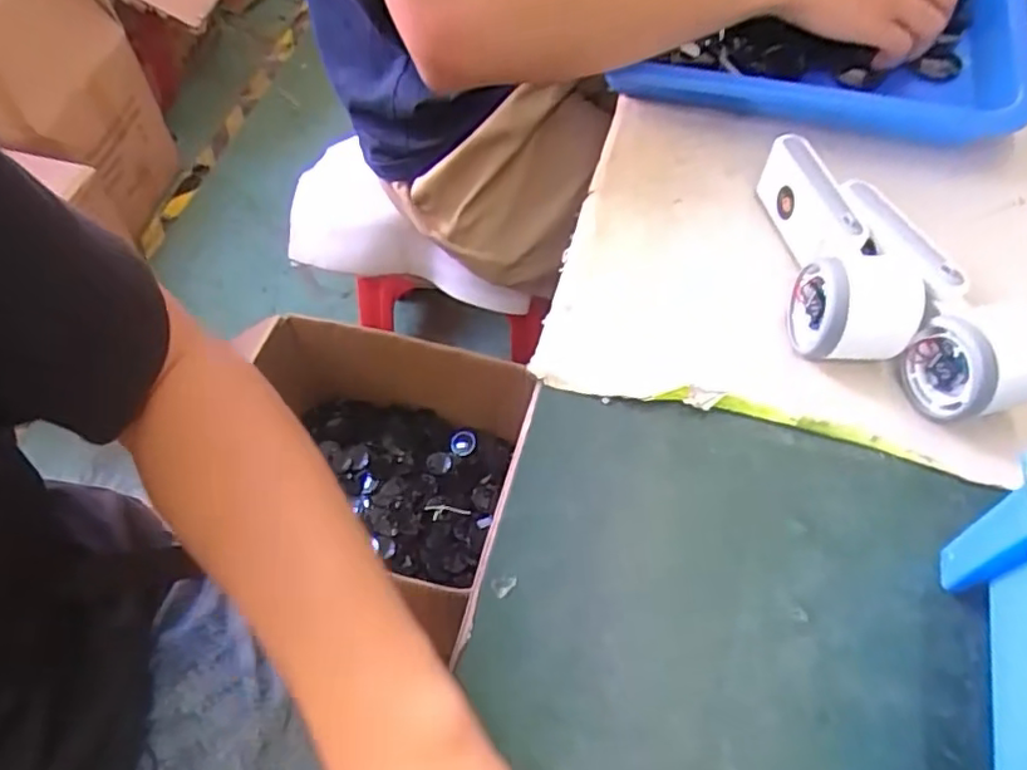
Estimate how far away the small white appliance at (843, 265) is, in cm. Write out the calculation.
Opposite edges: (800, 136), (849, 361)
True span ≈ 14.4 cm
Apparent span = sqrt((849 - 800)^2 + (361 - 136)^2) = 230 px
Focal length ≈ 700 px
Depth = focal length * true span / apparent span = 700 * 14.4 / 230 = 43.8 cm
